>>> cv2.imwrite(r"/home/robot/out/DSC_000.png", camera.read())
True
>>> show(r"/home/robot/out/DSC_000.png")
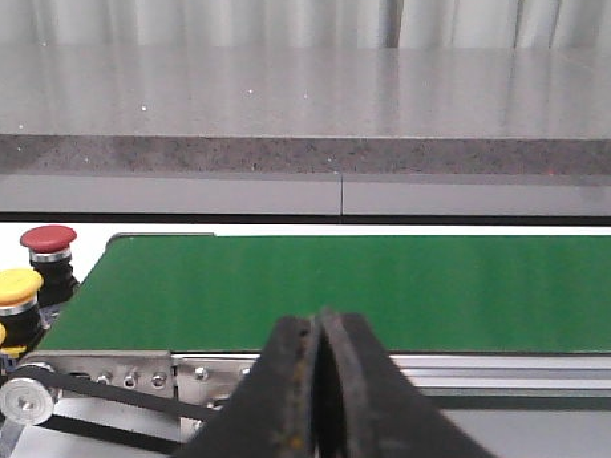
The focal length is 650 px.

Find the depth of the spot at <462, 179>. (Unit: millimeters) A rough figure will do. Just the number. 664
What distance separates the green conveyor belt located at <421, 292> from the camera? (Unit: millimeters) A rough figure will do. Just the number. 407
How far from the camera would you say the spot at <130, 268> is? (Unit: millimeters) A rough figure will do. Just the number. 443
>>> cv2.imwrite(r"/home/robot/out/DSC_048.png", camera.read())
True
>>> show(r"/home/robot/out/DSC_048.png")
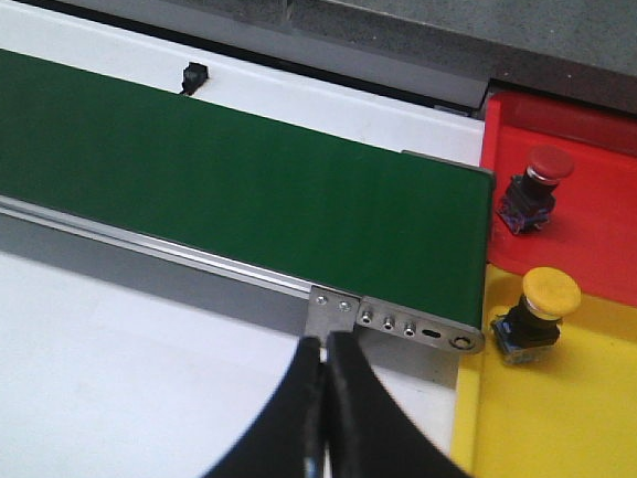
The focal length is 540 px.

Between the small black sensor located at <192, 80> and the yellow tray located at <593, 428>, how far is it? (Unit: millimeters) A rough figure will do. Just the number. 487
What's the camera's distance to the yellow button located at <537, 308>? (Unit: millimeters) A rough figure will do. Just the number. 351
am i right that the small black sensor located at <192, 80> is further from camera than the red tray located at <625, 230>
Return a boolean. True
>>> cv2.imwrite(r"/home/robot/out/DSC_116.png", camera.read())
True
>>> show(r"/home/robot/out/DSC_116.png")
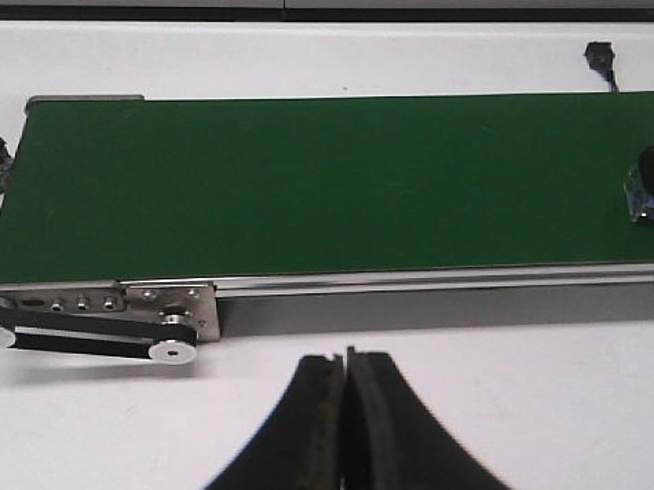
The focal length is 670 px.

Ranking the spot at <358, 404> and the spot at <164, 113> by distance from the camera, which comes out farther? spot at <164, 113>
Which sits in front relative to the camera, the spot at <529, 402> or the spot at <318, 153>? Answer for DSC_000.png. spot at <529, 402>
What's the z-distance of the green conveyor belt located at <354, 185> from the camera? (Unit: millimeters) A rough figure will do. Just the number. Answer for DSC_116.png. 432
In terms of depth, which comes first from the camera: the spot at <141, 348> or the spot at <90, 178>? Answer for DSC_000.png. spot at <141, 348>
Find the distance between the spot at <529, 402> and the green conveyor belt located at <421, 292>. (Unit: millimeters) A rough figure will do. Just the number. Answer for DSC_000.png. 98
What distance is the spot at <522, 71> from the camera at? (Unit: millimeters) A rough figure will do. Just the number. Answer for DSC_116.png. 611
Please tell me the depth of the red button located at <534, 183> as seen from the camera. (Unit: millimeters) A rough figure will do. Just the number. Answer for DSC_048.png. 449
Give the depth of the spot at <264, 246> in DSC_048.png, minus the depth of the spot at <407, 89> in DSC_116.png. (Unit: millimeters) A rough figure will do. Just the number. -225
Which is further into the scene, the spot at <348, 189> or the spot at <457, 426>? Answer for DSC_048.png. spot at <348, 189>
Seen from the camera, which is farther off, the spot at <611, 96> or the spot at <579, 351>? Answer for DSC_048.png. spot at <611, 96>
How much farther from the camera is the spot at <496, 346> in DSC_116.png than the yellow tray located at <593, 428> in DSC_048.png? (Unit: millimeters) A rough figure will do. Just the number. 71
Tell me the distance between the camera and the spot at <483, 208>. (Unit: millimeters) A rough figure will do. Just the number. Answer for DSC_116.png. 423
